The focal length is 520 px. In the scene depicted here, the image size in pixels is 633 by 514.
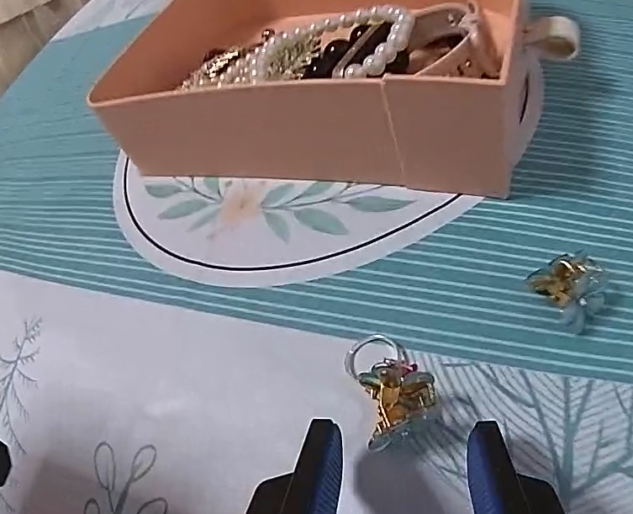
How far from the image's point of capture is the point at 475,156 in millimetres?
155

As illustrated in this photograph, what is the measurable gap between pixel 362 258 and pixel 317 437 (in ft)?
0.245

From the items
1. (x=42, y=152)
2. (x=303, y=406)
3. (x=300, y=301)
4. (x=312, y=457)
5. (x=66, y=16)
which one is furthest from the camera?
(x=66, y=16)

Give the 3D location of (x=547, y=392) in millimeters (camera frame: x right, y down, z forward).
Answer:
(62, 36, 126)

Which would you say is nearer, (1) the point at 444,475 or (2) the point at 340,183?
(1) the point at 444,475

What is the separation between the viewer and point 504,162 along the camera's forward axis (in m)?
0.153

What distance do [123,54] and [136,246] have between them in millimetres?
95

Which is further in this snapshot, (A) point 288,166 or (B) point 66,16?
(B) point 66,16

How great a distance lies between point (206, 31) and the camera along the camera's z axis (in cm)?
26.2

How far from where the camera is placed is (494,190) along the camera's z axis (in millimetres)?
165

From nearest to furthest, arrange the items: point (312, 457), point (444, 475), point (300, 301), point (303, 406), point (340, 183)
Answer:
1. point (312, 457)
2. point (444, 475)
3. point (303, 406)
4. point (300, 301)
5. point (340, 183)

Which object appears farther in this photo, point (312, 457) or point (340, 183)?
point (340, 183)

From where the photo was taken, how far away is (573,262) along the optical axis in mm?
132

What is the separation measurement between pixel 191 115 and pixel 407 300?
0.105 meters

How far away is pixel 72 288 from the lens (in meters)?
0.209

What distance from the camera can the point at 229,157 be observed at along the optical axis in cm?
20.1

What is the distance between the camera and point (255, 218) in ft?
0.640

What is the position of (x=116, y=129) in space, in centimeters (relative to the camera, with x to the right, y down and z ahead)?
(-8.8, -5.6, 20.8)

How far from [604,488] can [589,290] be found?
0.055m

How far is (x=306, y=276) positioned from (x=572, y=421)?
0.095 meters

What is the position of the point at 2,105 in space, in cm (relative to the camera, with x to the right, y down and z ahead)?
(-27.8, -13.7, 37.8)

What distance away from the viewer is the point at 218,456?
14.5 centimetres

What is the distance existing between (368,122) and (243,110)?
0.045m
